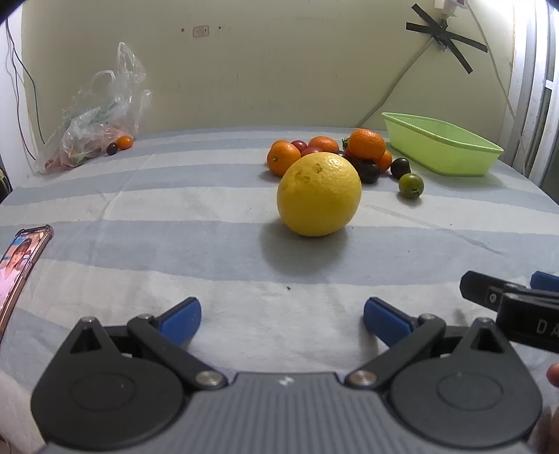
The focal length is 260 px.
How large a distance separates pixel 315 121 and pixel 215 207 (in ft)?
1.206

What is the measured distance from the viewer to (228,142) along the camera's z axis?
15.12 inches

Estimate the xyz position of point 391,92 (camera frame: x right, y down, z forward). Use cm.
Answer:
(22.3, -31.2, 44.9)

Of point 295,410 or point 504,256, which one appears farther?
point 504,256

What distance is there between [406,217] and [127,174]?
346mm

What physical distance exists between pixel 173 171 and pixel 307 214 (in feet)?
0.676

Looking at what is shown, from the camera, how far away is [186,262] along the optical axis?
0.584 ft

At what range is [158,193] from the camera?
10.04 inches

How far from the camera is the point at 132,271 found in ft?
0.553

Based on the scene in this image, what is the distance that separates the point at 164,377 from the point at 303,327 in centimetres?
9.5

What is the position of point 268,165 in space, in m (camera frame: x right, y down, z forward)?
(-0.018, -0.082, 0.273)

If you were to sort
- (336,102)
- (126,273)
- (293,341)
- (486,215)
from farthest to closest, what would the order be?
1. (336,102)
2. (486,215)
3. (126,273)
4. (293,341)

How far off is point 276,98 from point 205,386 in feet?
1.711

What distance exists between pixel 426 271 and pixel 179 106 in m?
0.535

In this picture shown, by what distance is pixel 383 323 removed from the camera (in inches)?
4.68

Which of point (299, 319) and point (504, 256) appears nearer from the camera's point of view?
point (299, 319)

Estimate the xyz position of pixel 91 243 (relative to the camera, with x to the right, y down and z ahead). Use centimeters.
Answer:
(-18.0, 0.2, 19.2)

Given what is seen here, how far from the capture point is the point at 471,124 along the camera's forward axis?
47.4 centimetres

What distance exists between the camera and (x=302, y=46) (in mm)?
396

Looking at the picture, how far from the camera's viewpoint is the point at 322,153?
7.00 inches

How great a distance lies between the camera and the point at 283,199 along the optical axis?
0.589 ft

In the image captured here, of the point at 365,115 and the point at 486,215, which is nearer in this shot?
the point at 486,215

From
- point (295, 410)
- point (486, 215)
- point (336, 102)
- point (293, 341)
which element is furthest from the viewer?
point (336, 102)
